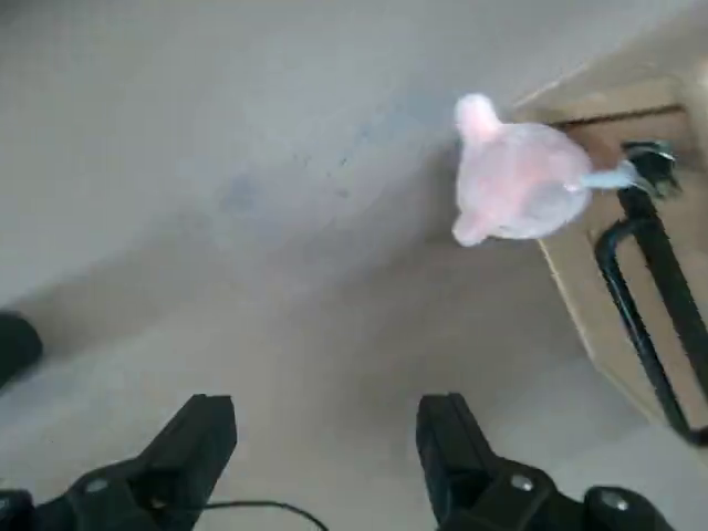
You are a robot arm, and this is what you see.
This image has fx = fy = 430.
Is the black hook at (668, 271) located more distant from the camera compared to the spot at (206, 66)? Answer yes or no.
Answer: no
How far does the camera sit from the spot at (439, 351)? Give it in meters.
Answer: approx. 0.545 m
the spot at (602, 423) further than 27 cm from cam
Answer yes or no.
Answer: yes
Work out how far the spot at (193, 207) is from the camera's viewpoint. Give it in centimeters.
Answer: approx. 50.6 cm
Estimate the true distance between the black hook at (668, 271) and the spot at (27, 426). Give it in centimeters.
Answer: approx. 76.0 cm
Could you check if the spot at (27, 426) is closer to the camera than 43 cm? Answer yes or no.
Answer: no
